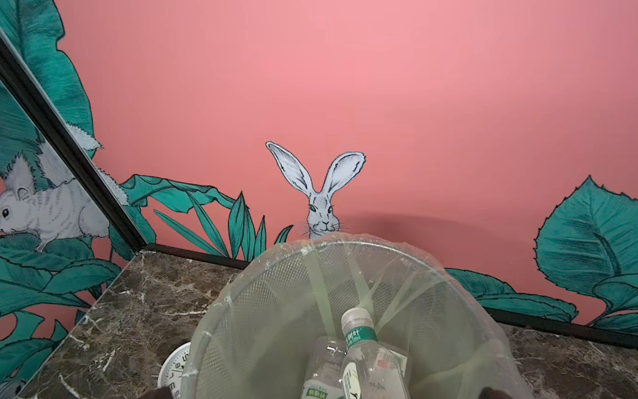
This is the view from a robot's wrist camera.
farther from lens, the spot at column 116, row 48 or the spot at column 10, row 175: The spot at column 10, row 175.
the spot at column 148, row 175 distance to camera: 67 centimeters.
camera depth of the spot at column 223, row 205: 66 centimeters.
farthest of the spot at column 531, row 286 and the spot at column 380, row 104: The spot at column 531, row 286.
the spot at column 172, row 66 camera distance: 50 centimeters.
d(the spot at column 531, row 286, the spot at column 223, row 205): 60 centimeters.
